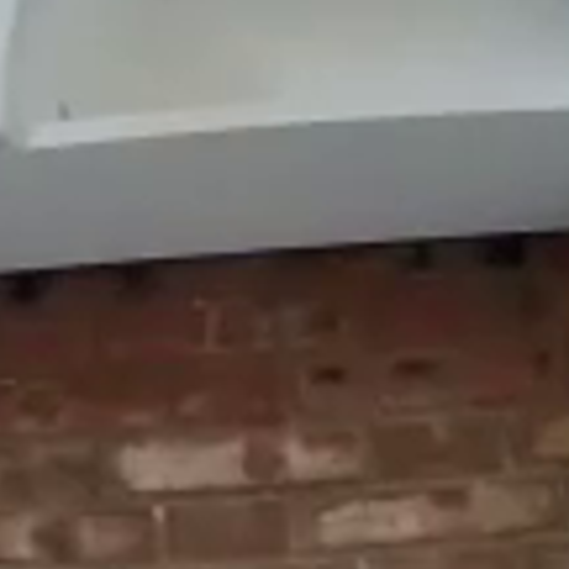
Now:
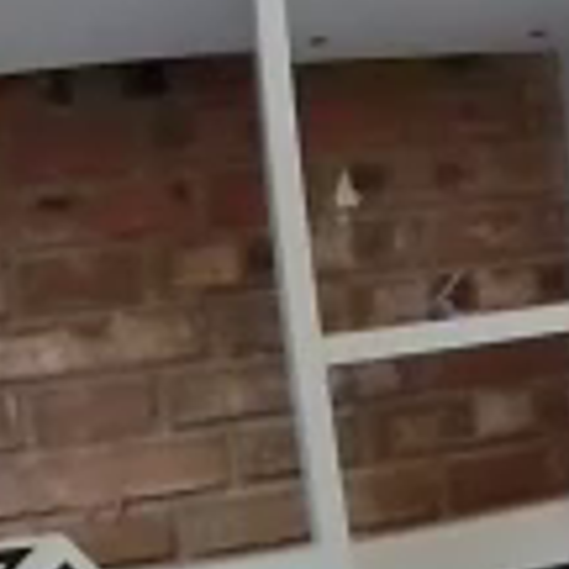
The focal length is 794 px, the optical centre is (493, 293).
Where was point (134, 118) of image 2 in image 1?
[495, 287]
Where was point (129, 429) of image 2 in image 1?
out of view
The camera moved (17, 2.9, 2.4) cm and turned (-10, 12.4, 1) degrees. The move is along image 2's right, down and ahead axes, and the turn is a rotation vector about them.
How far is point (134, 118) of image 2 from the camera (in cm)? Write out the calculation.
Same point in image 1: (495, 287)
Lens distortion: too large to triangulate
Estimated depth ≈ 67.5 cm
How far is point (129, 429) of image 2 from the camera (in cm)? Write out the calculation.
Same point in image 1: out of view, so can't triangulate
Estimated depth ≈ 66.3 cm
